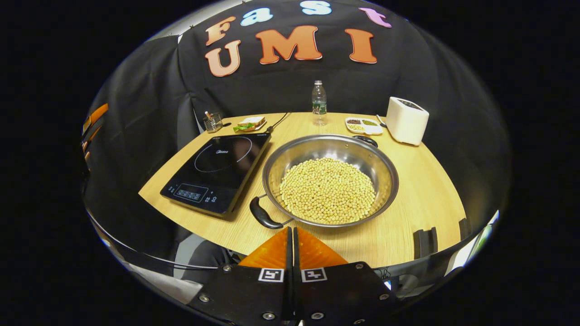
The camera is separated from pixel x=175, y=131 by 34 in.
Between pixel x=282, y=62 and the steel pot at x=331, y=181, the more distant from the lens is pixel x=282, y=62.
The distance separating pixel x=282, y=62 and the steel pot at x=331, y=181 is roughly 31 in.
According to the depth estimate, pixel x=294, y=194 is 12 in from the camera.
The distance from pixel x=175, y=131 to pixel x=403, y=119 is 55 in.
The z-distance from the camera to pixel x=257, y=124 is 24 in.
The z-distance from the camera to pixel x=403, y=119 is 14 in.
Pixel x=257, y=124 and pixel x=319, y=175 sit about 17 in from each other.
